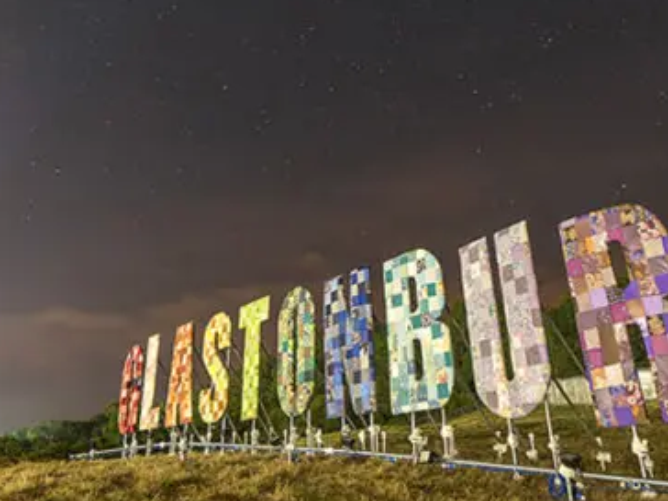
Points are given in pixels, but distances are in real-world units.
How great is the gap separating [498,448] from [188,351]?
12.6m

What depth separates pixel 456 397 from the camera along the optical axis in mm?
50999

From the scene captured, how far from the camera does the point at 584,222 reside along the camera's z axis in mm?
12030

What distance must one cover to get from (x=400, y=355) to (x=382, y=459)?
108 inches

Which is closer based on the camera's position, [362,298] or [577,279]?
[577,279]

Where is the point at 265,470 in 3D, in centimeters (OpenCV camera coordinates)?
(-148, 471, 1361)

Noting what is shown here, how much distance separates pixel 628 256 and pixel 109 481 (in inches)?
442

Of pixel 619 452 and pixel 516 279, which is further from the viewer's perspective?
pixel 619 452

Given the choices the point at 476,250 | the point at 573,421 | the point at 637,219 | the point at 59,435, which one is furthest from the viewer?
the point at 59,435

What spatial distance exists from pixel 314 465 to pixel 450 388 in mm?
3807

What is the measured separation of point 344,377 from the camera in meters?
17.1

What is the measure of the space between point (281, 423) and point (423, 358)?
4439cm

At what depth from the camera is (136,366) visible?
27.2 meters

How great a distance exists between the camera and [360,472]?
44.1 ft

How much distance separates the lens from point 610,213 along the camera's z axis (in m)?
11.8

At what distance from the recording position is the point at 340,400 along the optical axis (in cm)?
1705

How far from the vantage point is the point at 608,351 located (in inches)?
449

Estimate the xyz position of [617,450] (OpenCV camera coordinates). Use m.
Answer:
(7.91, 5.55, 17.58)

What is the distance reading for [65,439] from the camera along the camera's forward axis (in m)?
71.0

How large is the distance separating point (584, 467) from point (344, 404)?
6.14 metres

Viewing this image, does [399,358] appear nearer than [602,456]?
No

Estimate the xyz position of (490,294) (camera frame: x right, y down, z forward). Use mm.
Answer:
(3400, 932, 13450)

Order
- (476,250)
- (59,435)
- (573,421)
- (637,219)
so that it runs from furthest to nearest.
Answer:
(59,435)
(573,421)
(476,250)
(637,219)
